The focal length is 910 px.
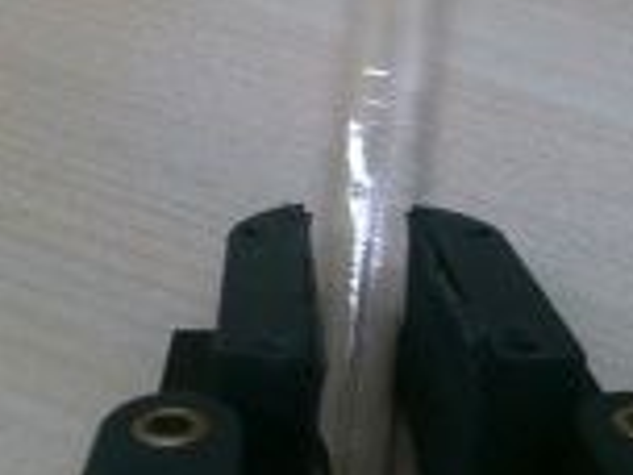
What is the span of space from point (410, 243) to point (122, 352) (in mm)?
42

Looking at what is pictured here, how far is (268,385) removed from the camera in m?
0.074

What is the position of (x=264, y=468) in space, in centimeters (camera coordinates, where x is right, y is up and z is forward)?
(-0.4, -1.9, 7.5)

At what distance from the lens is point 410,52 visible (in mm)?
132

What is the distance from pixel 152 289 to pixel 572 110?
0.063 metres

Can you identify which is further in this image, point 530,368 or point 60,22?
point 60,22

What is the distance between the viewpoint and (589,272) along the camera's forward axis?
0.119m

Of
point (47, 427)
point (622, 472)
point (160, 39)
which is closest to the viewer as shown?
point (622, 472)

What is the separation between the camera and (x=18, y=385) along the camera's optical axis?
11.3cm

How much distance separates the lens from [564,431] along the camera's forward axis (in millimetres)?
75

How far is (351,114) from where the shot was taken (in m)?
0.128

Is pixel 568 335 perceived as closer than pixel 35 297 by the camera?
Yes

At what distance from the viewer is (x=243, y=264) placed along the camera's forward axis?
0.282 feet

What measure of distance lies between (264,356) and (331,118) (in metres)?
0.061

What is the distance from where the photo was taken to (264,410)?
74 millimetres

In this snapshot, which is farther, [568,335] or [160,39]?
[160,39]

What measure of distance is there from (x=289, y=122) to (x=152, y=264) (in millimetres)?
28

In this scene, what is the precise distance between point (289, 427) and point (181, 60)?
0.238 ft

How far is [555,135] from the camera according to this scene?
0.127 metres

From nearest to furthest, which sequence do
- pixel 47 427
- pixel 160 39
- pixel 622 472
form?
pixel 622 472, pixel 47 427, pixel 160 39

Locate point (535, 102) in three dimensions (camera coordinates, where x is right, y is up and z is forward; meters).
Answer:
(0.031, 0.019, 0.129)

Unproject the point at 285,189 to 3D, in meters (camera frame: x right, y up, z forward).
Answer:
(-0.004, 0.007, 0.122)
